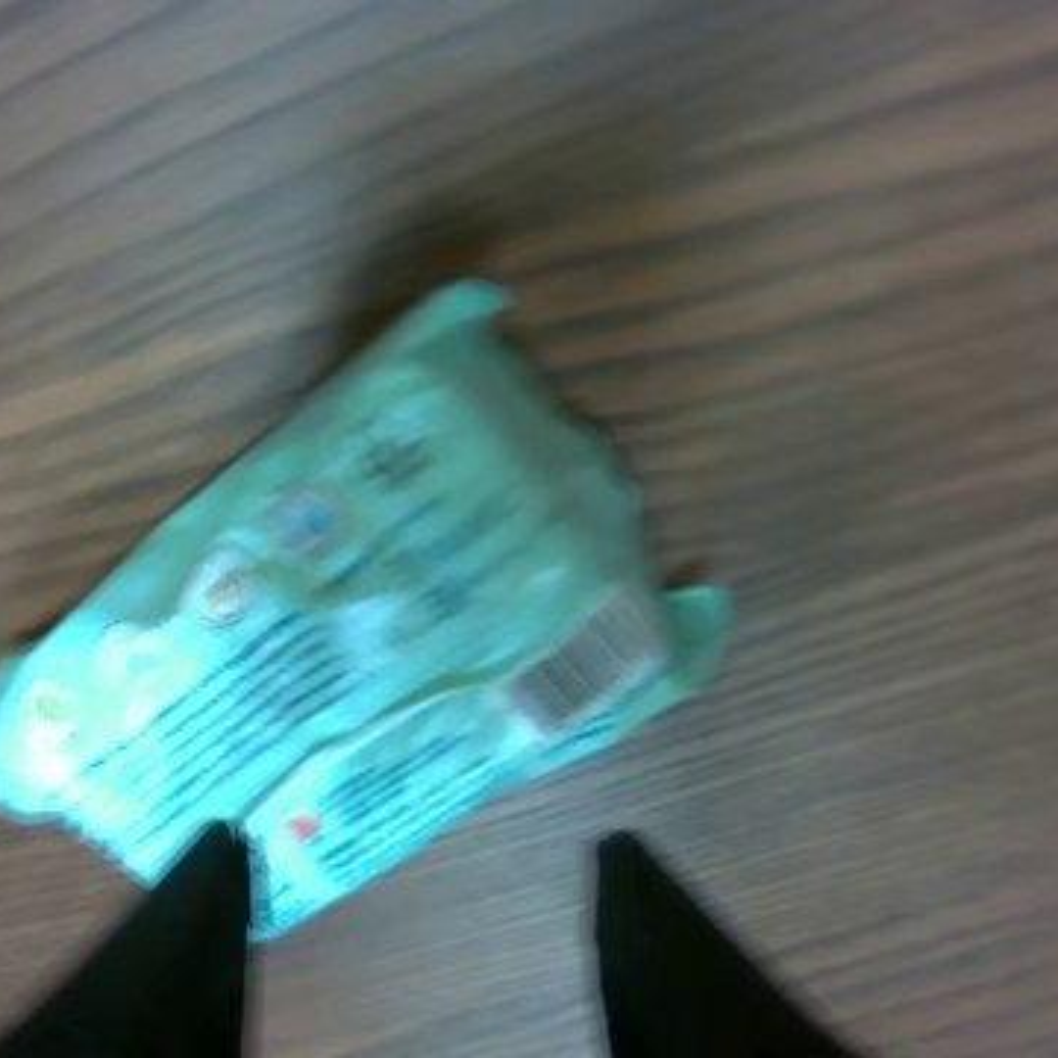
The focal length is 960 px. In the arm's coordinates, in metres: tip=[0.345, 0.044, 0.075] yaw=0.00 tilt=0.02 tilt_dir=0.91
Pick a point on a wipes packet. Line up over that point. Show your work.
Wipes packet: at (386, 630)
Going straight down, the gripper lands at: (443, 629)
Gap right in the image ≈ -0.008 m
Gap up in the image ≈ 0.000 m
Image right, in the arm's axes = (cos(yaw), sin(yaw)) = (cos(0.00), sin(0.00)) = (1.000, 0.000)
Image up, in the arm's axes = (-sin(yaw), cos(yaw)) = (0.000, 1.000)
Move = gap right × image right + gap up × image up = -0.008 × (1.000, 0.000) + 0.000 × (0.000, 1.000) = (-0.008, 0.000) m
Goal = tip + move = (0.345, 0.044) + (-0.008, 0.000) = (0.337, 0.044) m
Length of the move = √((-0.008)² + 0.000²) = 0.008 m
Lined up already (within 0.02 m)? 0.008 < 0.02, so yes
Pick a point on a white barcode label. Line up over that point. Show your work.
White barcode label: at (609, 656)
Going straight down, the gripper lands at: (443, 629)
Gap right in the image ≈ 0.025 m
Gap up in the image ≈ -0.007 m
Image right, in the arm's axes = (cos(yaw), sin(yaw)) = (cos(0.00), sin(0.00)) = (1.000, 0.000)
Image up, in the arm's axes = (-sin(yaw), cos(yaw)) = (0.000, 1.000)
Move = gap right × image right + gap up × image up = 0.025 × (1.000, 0.000) + (-0.007) × (0.000, 1.000) = (0.025, -0.007) m
Goal = tip + move = (0.345, 0.044) + (0.025, -0.007) = (0.370, 0.037) m
Length of the move = √(0.025² + (-0.007)²) = 0.026 m
Lined up already (within 0.02 m)? 0.026 ≥ 0.02, so no
